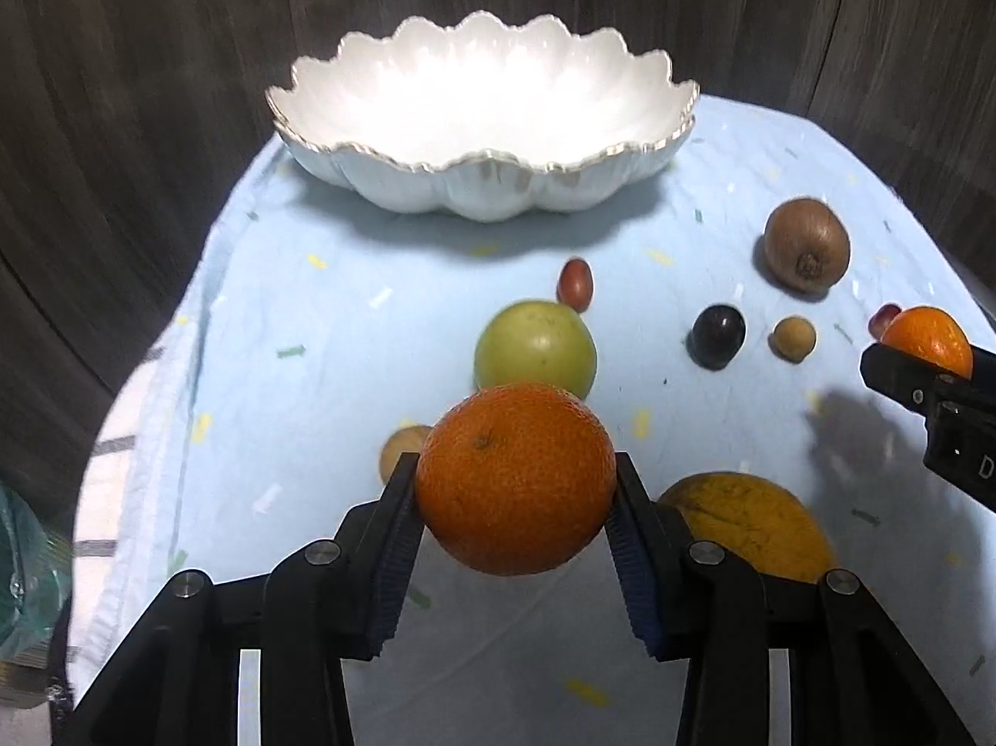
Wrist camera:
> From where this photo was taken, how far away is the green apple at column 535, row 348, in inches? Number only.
6.5
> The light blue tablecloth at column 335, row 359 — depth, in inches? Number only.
8.0
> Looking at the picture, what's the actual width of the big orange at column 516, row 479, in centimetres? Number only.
4.3
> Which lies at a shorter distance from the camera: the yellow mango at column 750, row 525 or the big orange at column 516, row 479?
big orange
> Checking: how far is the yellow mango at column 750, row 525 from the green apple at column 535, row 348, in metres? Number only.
0.096
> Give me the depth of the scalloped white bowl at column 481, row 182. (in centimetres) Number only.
20.1
